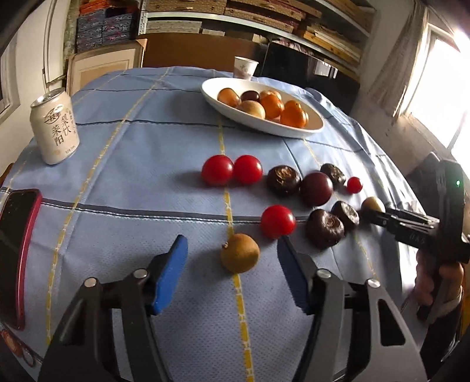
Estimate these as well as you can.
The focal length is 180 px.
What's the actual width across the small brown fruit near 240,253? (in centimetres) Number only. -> 2.9
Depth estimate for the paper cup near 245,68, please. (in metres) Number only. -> 0.430
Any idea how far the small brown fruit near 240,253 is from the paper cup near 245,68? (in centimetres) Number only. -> 51.1
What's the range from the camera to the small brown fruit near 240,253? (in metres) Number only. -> 0.119
